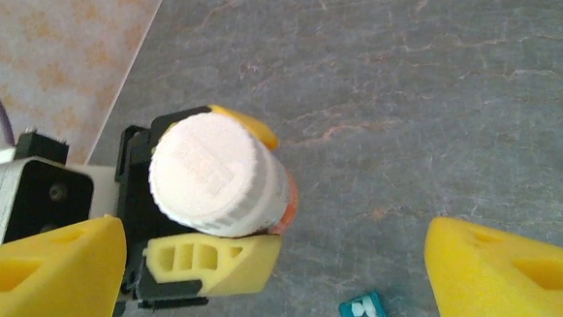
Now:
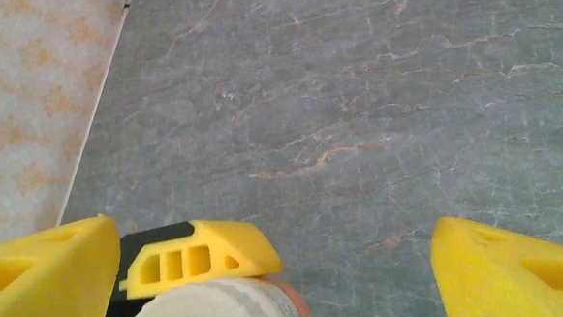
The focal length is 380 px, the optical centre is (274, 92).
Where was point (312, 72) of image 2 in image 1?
[331, 54]
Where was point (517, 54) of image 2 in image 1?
[522, 60]
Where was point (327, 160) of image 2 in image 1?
[332, 135]
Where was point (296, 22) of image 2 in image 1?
[323, 8]
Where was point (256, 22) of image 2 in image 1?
[287, 4]
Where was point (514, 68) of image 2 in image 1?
[516, 72]
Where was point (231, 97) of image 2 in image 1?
[254, 69]
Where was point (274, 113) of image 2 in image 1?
[291, 88]
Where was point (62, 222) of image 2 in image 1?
[89, 163]
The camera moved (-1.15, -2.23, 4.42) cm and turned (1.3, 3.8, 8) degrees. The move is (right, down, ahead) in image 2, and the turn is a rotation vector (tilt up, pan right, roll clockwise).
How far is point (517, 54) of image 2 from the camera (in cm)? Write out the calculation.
Same point in image 1: (522, 60)
Lens distortion: small
Without the rotation = (522, 60) rotated by (-1.3, -3.8, -8) degrees = (481, 39)
Parallax in x = 481 - 517 = -36 px
Pixels from centre = 481 - 274 = 207 px
Depth = (focal length * move right - pixels from centre * move ahead) / parallax = (380 * (-1.15) - 207 * 4.42) / (-36) = (-437 - 914.94) / (-36) = -1351.94 / (-36) = 37.6 cm
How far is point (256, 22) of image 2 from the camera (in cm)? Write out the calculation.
Same point in image 1: (287, 4)
Lens distortion: small
Without the rotation = (287, 4) rotated by (-1.3, -3.8, -8) degrees = (250, 14)
Parallax in y = 14 - 22 = -8 px, too small to triangulate
Estimated depth ≈ 54.7 cm
